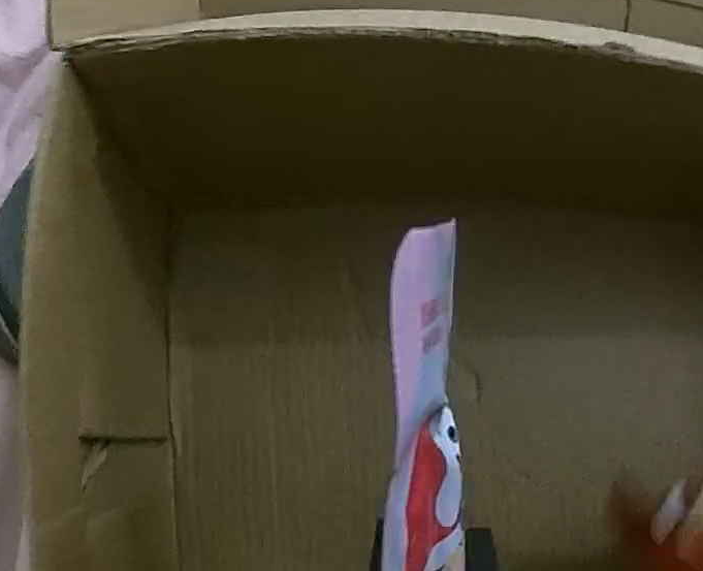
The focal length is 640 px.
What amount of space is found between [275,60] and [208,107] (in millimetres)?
25

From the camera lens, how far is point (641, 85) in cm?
13.6

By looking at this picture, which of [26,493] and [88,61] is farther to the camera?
[88,61]

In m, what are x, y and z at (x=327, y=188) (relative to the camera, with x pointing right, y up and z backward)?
(-0.008, 0.032, -0.205)

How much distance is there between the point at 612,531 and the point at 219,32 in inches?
7.62

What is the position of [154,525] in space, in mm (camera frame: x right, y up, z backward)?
(-59, -67, -170)

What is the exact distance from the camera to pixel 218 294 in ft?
0.69

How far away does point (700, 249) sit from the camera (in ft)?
0.73

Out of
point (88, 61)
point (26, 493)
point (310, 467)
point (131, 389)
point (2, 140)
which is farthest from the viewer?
point (2, 140)

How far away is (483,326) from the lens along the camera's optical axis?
0.21 meters

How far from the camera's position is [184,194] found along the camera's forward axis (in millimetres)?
202

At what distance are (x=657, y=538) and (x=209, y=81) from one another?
0.533 ft

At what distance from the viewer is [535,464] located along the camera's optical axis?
201mm

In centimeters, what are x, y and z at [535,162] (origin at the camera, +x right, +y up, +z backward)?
(5.4, 3.8, -18.5)

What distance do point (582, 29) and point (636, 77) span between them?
17 millimetres

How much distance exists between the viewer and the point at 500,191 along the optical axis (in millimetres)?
208

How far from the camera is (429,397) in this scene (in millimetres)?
84

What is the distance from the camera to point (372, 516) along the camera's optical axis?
0.20 meters

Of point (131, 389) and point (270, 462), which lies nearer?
point (131, 389)

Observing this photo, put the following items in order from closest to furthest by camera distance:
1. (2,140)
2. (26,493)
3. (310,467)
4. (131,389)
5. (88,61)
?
(26,493)
(88,61)
(131,389)
(310,467)
(2,140)

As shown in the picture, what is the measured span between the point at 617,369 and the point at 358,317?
3.67 inches

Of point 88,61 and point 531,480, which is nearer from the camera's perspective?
point 88,61

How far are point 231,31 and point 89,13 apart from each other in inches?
1.72
